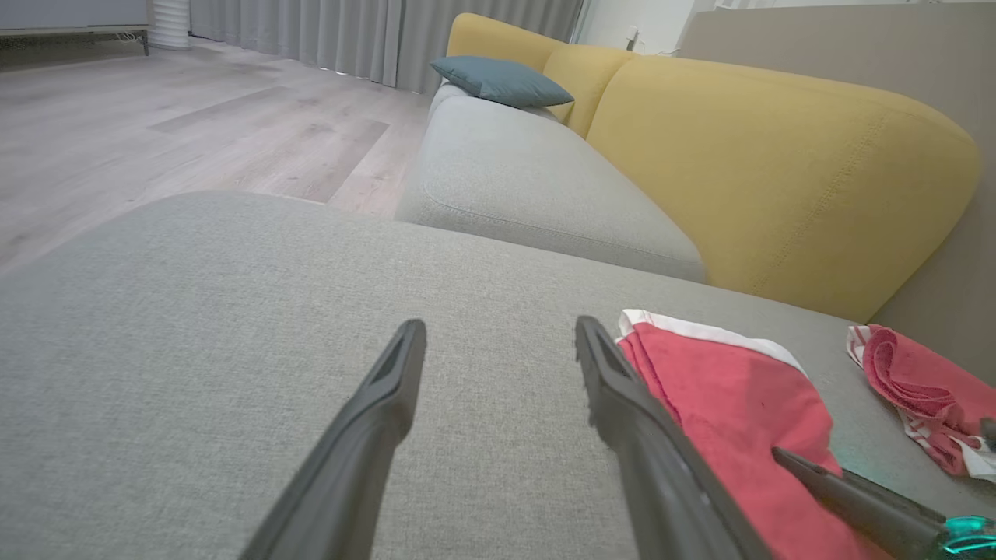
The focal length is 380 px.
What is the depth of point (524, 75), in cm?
161.4
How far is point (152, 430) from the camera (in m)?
0.167
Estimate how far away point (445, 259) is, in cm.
35.8
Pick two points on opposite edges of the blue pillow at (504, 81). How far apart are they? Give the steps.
Physical size ~ 66.0 cm
Edges: (431, 62), (573, 99)
Apparent size = sqrt((573 - 431)**2 + (99 - 62)**2) = 147 px
